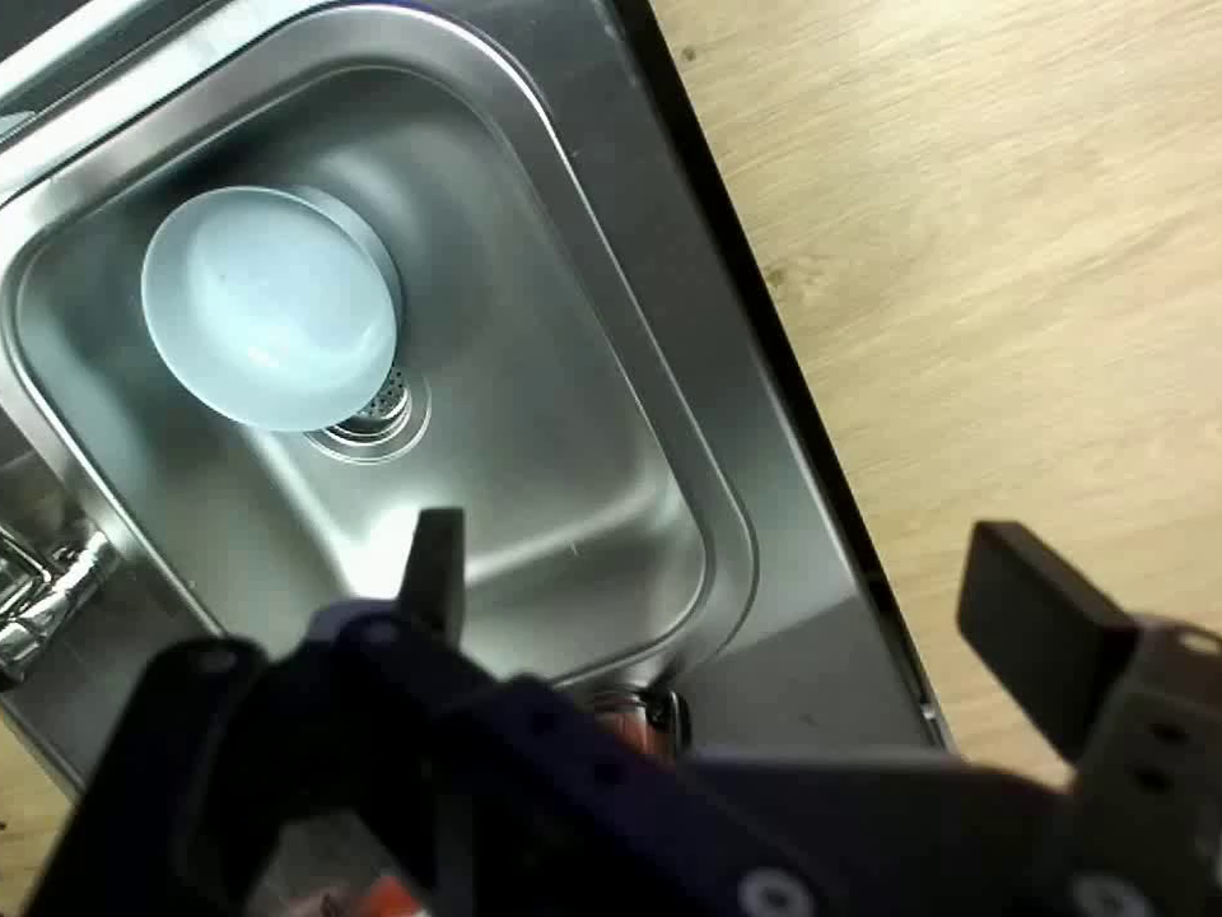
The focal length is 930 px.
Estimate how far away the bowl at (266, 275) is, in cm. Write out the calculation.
Physical size ≈ 17.4 cm
Opposite edges: (143, 308), (399, 308)
Size in pixels = 399 − 143 = 256 px
Depth = focal length × physical size ÷ size in pixels = 930 × 17.4 ÷ 256 = 63.2 cm
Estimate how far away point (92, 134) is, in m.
0.508
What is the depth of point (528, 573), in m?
0.768
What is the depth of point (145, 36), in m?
0.478
